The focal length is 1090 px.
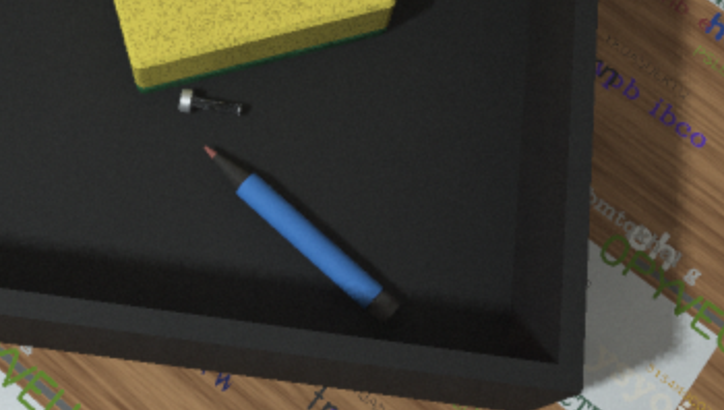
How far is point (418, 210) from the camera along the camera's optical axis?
17.43 inches

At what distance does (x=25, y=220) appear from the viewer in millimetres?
423

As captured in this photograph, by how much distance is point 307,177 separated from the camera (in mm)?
441

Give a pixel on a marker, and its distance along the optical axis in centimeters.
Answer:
(309, 241), 42.3 centimeters

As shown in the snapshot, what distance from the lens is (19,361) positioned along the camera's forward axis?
412 millimetres

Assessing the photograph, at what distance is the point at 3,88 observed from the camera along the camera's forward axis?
0.437 metres

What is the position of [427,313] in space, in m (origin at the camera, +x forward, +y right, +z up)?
(0.432, 0.025, -0.042)

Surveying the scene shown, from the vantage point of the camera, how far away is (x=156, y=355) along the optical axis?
392 mm

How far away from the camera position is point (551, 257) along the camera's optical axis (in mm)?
384

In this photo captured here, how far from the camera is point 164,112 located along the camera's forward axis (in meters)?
0.441
